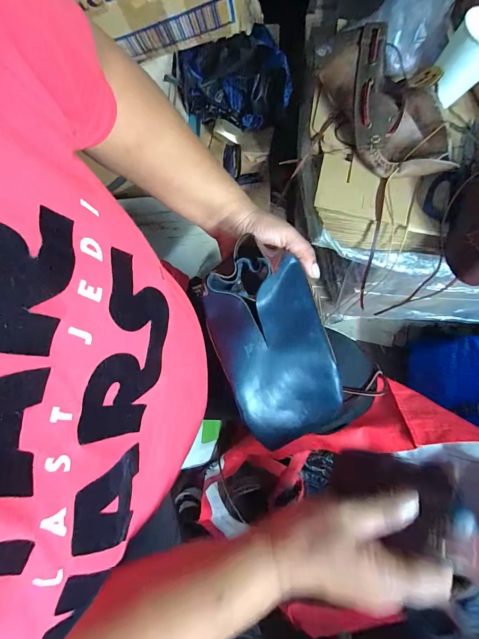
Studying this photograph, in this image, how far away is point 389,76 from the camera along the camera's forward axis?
1.521 ft

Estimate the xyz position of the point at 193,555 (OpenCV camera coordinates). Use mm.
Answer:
(-38, 188, 252)

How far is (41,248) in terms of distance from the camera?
13.3 cm

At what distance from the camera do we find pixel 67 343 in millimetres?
150

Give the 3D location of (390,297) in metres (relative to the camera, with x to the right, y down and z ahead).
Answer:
(0.255, -0.038, 0.549)

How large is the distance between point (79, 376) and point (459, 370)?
72.8cm

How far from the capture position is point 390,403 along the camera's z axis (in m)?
0.507

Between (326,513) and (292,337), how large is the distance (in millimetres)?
148

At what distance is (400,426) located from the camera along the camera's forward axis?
0.480 meters

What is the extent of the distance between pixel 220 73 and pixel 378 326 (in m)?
0.681

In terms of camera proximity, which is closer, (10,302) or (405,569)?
(10,302)

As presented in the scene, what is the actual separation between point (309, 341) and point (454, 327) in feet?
2.432

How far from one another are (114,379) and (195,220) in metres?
0.222

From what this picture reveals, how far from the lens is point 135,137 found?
273 millimetres

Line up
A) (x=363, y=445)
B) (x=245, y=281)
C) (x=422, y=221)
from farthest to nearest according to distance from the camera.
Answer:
1. (x=363, y=445)
2. (x=422, y=221)
3. (x=245, y=281)

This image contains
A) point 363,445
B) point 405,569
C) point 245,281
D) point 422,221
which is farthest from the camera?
point 363,445

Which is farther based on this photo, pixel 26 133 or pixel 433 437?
pixel 433 437

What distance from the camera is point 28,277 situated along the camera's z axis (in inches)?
5.18

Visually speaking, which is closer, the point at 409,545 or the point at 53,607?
the point at 53,607

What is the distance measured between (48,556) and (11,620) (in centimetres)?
2.7

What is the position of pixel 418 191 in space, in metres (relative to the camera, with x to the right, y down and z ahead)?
(0.232, -0.167, 0.420)

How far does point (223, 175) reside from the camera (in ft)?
1.061

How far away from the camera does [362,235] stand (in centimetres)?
43.2
